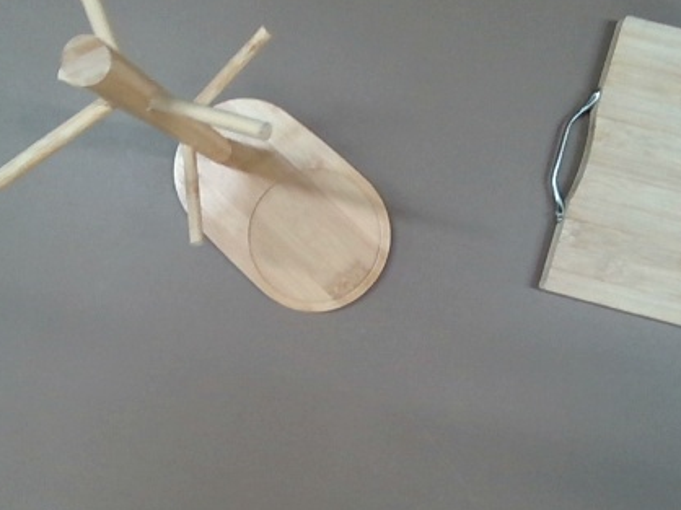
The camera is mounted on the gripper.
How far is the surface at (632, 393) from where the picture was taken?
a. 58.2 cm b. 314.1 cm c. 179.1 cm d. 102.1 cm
a
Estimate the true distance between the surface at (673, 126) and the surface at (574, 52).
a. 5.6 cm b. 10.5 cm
b
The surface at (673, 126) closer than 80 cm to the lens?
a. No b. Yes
b
